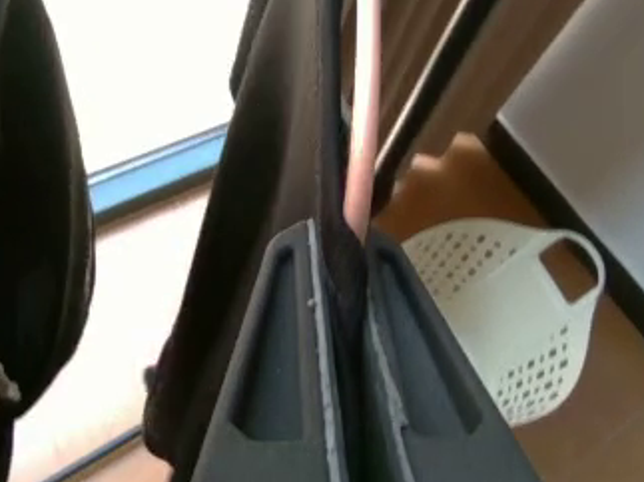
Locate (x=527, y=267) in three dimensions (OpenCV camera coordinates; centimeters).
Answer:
(40.9, 5.6, 132.0)

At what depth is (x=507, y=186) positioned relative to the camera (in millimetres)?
1834

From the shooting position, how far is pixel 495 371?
143.0cm

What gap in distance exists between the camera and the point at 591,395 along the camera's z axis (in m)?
1.535

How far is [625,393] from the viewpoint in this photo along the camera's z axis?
5.113 ft

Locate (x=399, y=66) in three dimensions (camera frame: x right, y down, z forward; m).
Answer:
(0.122, -0.281, 1.066)

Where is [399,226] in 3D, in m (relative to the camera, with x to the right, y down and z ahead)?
(0.192, -0.036, 1.656)

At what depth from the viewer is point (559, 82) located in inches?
64.13

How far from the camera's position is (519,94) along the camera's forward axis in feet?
5.702

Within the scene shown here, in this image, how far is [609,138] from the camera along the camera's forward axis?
1.570 m

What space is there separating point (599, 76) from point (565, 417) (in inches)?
31.00

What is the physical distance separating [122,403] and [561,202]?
1.214m

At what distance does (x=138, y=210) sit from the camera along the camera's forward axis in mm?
1519

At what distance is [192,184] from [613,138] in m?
1.006

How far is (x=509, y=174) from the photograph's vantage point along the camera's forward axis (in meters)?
1.844
